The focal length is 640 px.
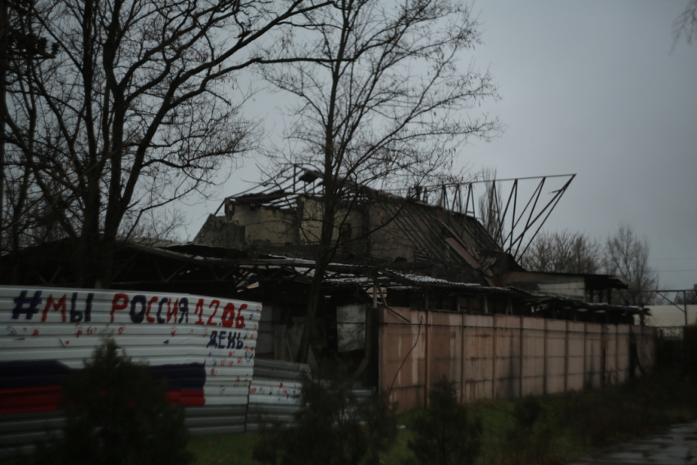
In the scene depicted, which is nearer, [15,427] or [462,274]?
[15,427]

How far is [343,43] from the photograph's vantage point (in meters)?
13.6

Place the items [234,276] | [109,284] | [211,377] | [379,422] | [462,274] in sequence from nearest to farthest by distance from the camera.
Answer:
[379,422]
[211,377]
[109,284]
[234,276]
[462,274]

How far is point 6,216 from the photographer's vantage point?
415 inches

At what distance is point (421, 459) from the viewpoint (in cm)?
763

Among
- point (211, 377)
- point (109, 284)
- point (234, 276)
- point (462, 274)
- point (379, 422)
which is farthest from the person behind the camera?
point (462, 274)

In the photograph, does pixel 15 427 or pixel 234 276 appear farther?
pixel 234 276

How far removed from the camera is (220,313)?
10.3 metres

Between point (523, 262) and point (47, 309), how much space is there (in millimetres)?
53526

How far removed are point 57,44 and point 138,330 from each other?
5.97 meters

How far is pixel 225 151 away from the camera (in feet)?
42.2

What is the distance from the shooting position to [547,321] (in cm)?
2375

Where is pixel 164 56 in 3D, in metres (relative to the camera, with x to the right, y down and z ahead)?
(-3.57, -3.41, 12.34)

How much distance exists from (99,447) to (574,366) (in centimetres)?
2442

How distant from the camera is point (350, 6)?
1341 centimetres

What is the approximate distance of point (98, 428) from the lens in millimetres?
4730

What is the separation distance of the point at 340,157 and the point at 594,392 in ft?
59.5

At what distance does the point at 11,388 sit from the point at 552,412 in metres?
14.2

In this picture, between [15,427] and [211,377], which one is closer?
[15,427]

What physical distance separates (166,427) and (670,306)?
174 ft

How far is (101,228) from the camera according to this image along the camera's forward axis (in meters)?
12.4

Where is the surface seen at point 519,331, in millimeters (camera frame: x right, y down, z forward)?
(5779, 3354, 21484)

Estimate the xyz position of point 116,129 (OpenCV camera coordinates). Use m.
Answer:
(-4.31, -1.91, 11.82)
